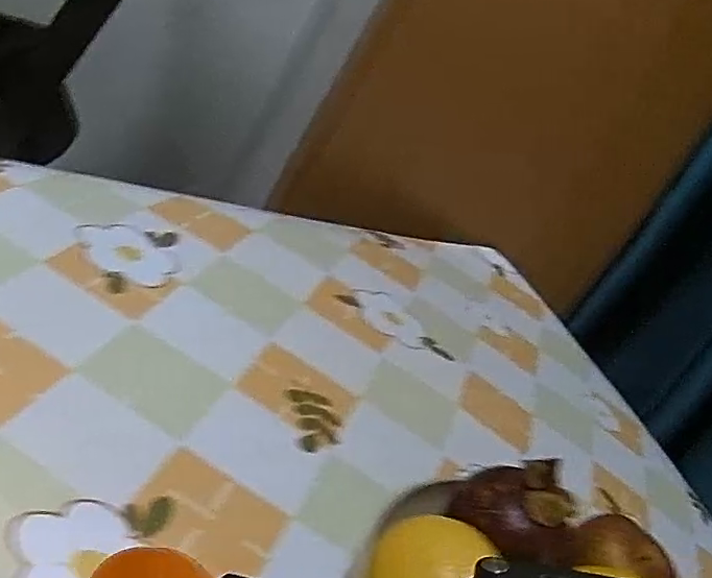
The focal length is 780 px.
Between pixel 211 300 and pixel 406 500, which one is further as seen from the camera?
pixel 211 300

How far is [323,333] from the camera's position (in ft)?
1.451

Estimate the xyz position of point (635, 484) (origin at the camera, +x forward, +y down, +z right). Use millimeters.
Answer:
(525, 129, 206)

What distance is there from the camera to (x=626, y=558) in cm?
31.6

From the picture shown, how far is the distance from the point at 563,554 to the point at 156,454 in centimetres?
17.6

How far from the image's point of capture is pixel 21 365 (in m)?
0.290

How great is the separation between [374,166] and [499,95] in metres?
0.132

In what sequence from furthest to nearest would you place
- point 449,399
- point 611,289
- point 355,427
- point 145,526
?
1. point 611,289
2. point 449,399
3. point 355,427
4. point 145,526

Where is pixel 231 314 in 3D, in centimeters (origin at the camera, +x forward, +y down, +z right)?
(40.4, 1.3, -6.5)

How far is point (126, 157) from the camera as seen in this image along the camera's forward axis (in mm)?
1286

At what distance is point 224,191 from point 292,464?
105.8 cm

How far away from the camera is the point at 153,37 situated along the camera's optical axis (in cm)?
119.2

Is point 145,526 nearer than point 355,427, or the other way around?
point 145,526

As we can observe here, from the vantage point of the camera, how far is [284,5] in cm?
120.0

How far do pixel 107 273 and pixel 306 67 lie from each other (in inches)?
35.83

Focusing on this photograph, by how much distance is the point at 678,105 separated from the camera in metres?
0.684

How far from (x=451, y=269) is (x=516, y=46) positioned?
0.206 metres

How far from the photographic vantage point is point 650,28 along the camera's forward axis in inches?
25.43

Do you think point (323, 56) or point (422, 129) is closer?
point (422, 129)

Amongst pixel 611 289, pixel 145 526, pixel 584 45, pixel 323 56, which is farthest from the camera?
pixel 323 56

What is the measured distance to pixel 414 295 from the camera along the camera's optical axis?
55.5 centimetres

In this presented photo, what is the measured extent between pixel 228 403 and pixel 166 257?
0.112m

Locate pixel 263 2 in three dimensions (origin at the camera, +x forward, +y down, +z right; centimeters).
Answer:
(119.2, -46.1, -12.5)
